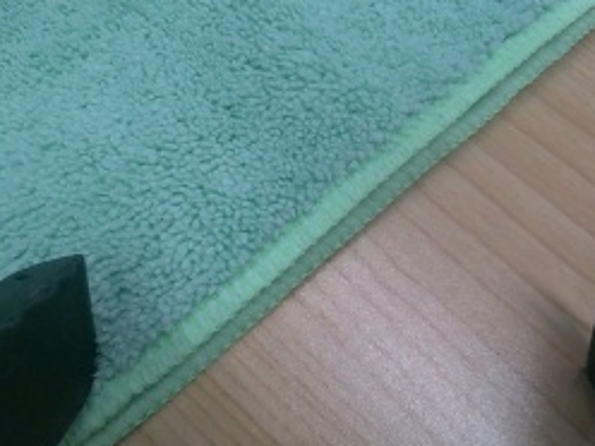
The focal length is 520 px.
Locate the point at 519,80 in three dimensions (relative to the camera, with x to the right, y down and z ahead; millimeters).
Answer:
(53, -34, 125)

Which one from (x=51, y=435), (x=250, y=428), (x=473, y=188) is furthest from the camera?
(x=473, y=188)

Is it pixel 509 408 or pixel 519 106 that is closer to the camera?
pixel 509 408

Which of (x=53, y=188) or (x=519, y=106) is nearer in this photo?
(x=53, y=188)

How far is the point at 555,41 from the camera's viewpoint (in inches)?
5.09

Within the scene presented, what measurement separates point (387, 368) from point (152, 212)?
5.2 centimetres

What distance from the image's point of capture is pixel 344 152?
101 millimetres

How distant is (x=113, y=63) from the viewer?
112 mm

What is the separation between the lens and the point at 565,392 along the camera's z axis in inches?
3.69

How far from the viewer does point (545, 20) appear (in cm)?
12.9

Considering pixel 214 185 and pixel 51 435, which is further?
pixel 214 185

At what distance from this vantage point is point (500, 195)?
113 mm

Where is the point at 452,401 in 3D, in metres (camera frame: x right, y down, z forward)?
(0.028, 0.032, 0.093)

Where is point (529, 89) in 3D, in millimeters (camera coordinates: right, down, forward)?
(55, -32, 126)

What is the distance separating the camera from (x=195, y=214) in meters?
0.10

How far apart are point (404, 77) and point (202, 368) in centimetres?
6.9

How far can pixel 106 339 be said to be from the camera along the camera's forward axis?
0.09 meters

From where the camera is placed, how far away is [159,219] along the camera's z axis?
95mm

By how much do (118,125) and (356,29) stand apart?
5.4 centimetres

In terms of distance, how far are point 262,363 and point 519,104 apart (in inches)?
3.33

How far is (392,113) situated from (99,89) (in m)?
0.06

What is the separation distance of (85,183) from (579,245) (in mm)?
99

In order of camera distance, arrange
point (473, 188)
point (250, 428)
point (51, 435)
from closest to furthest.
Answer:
point (51, 435), point (250, 428), point (473, 188)
